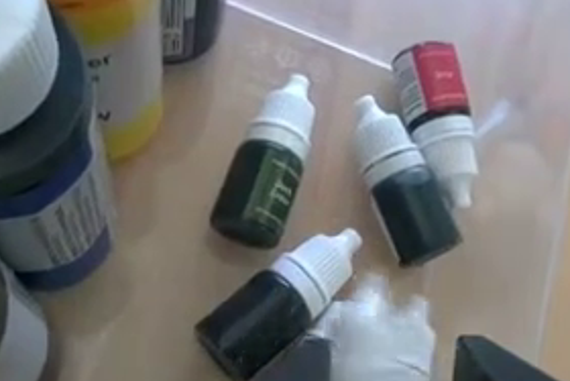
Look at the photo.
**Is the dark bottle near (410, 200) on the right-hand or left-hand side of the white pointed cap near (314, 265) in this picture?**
right

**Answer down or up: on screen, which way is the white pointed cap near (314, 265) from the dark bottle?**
down

